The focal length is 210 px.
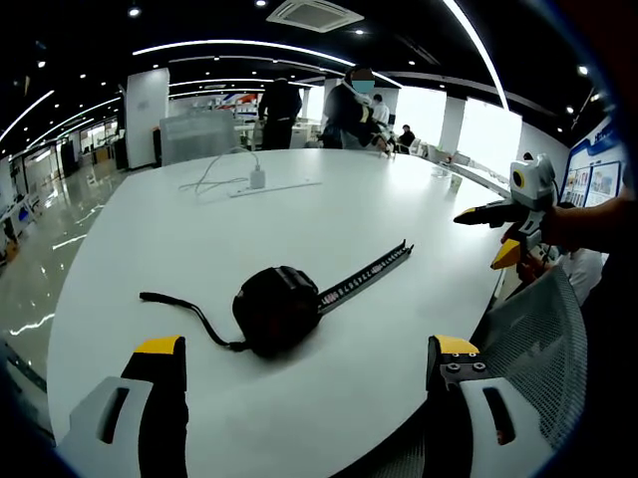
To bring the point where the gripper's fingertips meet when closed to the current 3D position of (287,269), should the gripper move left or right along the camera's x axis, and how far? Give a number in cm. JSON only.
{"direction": "left", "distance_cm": 2.9}

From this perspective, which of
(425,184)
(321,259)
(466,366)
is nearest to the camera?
(466,366)

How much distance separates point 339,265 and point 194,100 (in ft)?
21.504

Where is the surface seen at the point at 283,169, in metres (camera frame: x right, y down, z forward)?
(-0.120, -0.279, 0.777)

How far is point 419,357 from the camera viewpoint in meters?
0.207

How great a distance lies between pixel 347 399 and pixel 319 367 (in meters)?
0.047

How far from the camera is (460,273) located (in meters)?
0.349

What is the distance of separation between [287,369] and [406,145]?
5317mm

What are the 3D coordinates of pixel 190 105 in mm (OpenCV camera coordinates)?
(-3447, -3821, 4199)

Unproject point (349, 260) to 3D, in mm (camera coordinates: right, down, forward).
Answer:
(59, 31, 354)

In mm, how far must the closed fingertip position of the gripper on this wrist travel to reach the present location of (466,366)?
83

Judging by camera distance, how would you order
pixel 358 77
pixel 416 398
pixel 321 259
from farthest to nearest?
pixel 358 77, pixel 321 259, pixel 416 398

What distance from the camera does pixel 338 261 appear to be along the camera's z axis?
349mm

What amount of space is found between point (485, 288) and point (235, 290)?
457mm

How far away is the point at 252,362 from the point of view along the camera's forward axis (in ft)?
0.625

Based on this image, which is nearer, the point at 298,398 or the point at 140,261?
the point at 298,398

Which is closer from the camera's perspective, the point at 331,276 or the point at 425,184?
the point at 331,276

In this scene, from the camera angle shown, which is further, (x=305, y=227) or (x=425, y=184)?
(x=425, y=184)

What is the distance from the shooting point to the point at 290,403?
0.159 m

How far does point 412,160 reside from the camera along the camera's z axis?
1486mm

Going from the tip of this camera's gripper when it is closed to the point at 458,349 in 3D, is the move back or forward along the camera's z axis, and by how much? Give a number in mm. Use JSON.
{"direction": "back", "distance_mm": 38}

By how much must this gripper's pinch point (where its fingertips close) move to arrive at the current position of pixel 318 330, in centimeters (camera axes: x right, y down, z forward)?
(0.1, 4.7, 12.1)

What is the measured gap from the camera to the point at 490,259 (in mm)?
403

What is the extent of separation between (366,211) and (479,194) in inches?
41.84

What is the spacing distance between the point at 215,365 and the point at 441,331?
28.9cm

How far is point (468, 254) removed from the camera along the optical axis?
16.16 inches

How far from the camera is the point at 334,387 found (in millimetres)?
178
